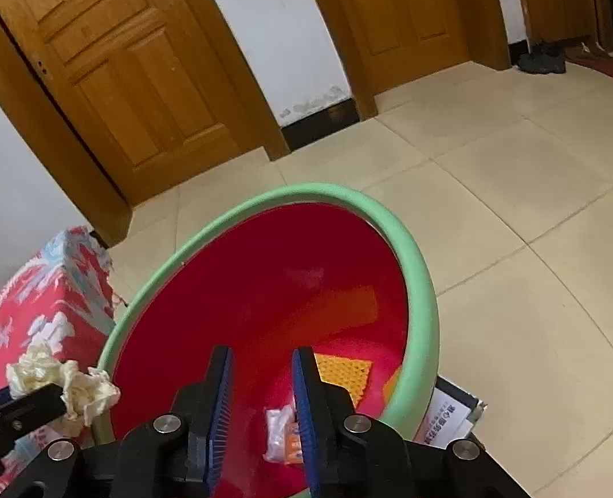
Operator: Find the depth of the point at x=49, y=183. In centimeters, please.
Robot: 126.6 cm
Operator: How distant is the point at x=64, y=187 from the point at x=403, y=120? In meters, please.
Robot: 1.514 m
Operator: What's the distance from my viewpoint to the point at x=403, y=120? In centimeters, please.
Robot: 141.2 cm
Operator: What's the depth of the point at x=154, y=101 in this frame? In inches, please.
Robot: 56.7 in
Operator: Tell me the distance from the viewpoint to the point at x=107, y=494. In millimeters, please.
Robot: 56 mm
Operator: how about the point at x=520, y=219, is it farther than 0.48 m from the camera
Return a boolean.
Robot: true
